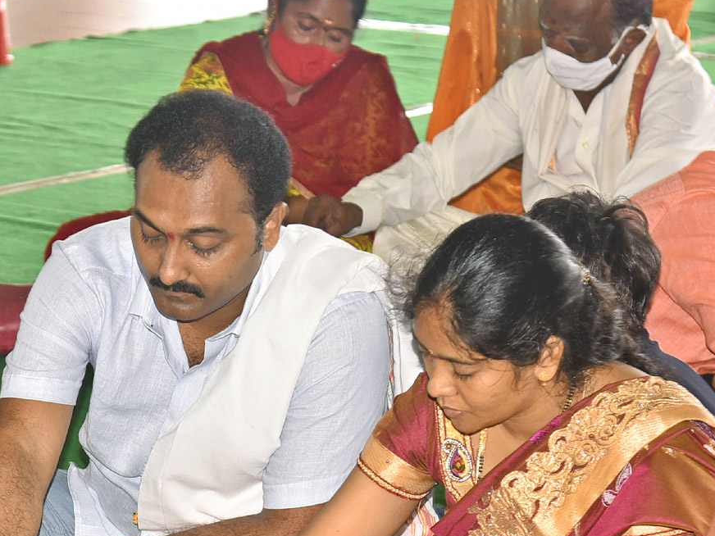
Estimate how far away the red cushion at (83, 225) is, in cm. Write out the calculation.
Opposite edges: (43, 256), (129, 209)
Physical span ≈ 30.4 cm
Apparent span = sqrt((129 - 43)^2 + (256 - 209)^2) = 98 px
Focal length ≈ 1190 px
Depth = focal length * physical span / apparent span = 1190 * 30.4 / 98 = 369.1 cm
